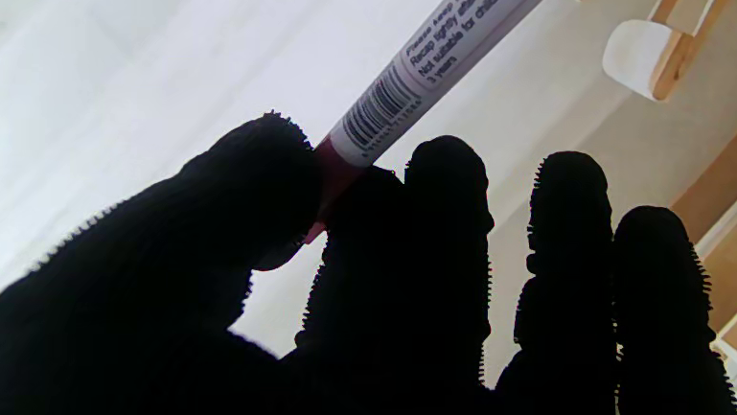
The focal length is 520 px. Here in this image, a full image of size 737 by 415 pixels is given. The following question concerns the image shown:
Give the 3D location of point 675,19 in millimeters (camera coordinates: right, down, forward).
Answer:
(196, -120, 305)

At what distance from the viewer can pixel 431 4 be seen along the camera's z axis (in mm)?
335

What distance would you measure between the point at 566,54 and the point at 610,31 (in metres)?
0.032

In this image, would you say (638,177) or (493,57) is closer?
(638,177)

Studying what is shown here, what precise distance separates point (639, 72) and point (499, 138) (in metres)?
0.098

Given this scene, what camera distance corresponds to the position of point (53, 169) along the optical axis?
1.273 feet

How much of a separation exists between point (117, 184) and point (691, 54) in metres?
0.387

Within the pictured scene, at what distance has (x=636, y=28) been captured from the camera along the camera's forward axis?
310 mm

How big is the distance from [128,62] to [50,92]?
0.206 feet

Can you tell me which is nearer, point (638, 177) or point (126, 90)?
point (638, 177)

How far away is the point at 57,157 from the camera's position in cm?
38.8

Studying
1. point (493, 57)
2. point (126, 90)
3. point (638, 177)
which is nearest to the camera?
point (638, 177)

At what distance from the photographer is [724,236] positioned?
0.288 metres

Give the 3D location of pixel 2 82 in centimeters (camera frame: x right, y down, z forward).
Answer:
(-26.2, -9.1, 40.3)

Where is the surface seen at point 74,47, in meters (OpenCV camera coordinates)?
(-0.208, -0.116, 0.392)

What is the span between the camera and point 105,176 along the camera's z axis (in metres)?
0.379

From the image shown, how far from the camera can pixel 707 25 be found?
301 millimetres

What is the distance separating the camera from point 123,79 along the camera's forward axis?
14.98 inches

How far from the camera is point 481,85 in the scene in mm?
325

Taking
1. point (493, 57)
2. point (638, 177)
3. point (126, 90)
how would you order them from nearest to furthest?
point (638, 177), point (493, 57), point (126, 90)

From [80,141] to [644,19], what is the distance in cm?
38.9

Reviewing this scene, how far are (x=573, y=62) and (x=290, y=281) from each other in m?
0.227

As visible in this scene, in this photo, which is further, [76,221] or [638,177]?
[76,221]
